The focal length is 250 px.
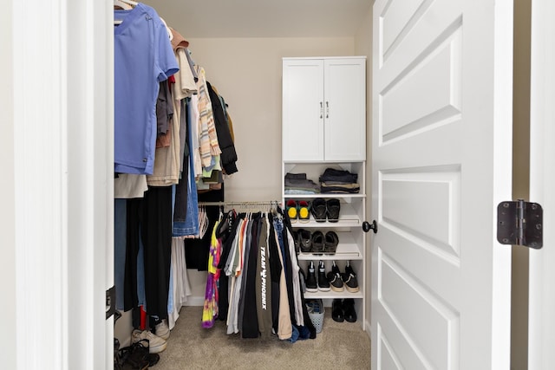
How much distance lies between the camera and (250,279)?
1694 millimetres

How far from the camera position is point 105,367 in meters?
0.49

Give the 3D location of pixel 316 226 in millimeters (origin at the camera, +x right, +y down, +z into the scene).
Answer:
(312, 337, 2021)

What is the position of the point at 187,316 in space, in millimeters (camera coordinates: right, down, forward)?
(-777, 1141, 2162)

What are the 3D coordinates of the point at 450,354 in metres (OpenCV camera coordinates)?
(0.44, 0.44, 0.64)

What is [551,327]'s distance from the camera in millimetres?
429

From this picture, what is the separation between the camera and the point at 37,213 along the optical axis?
0.39 metres

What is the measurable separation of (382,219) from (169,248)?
103 centimetres

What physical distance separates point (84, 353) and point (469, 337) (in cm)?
79

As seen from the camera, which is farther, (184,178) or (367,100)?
(367,100)

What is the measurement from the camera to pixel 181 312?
2.23m

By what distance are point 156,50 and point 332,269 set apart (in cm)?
205

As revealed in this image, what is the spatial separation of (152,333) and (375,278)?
163 centimetres

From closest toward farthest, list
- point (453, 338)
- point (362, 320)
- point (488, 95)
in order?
point (488, 95)
point (453, 338)
point (362, 320)

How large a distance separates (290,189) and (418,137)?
1390 mm

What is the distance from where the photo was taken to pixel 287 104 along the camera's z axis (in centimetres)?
204

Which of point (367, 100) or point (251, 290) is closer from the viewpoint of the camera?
point (251, 290)

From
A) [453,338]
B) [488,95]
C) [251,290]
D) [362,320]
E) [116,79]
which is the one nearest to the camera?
[488,95]

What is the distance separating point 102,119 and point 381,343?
129cm

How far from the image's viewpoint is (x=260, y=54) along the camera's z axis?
7.82ft

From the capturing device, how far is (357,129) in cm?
204

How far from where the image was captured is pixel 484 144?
0.53m

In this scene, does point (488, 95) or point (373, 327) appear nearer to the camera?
point (488, 95)
